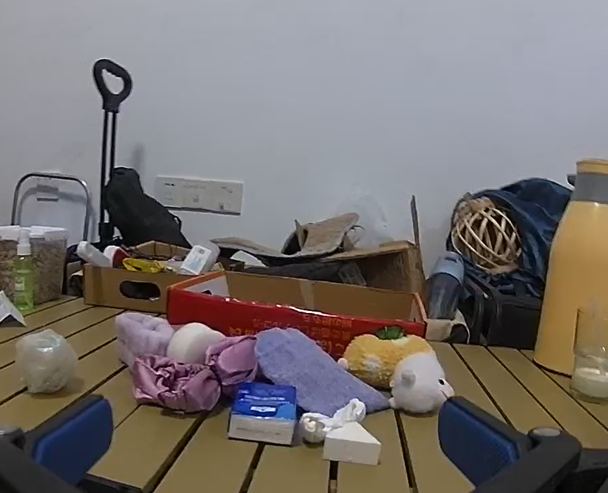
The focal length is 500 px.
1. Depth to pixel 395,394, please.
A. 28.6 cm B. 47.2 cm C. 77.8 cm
B. 47.2 cm
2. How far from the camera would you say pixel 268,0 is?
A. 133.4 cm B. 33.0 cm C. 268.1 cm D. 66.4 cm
A. 133.4 cm
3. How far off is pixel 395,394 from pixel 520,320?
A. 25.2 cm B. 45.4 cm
B. 45.4 cm
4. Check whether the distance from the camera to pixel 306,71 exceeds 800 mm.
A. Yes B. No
A. Yes
